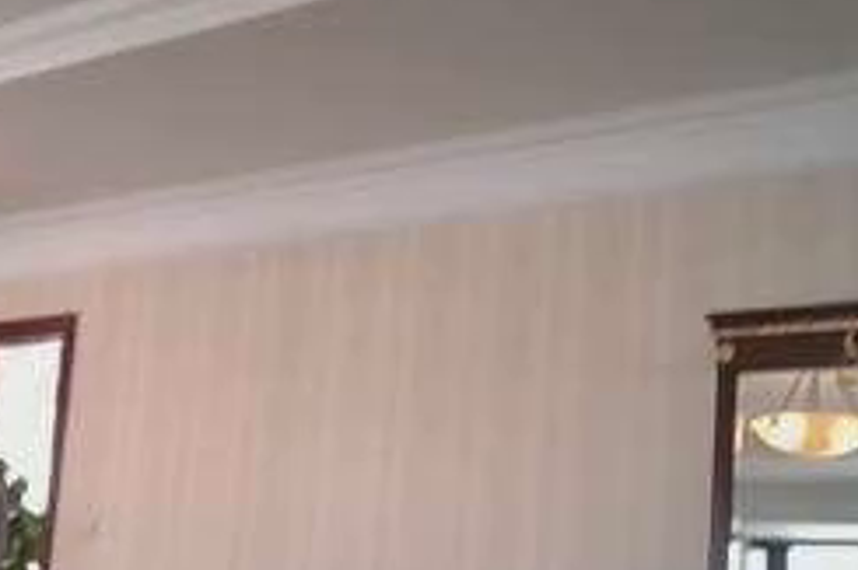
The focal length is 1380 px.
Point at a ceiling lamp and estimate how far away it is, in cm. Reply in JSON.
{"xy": [821, 428], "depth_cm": 334.3}
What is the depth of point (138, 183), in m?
4.72
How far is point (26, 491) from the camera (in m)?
5.15
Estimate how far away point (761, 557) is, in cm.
337.7
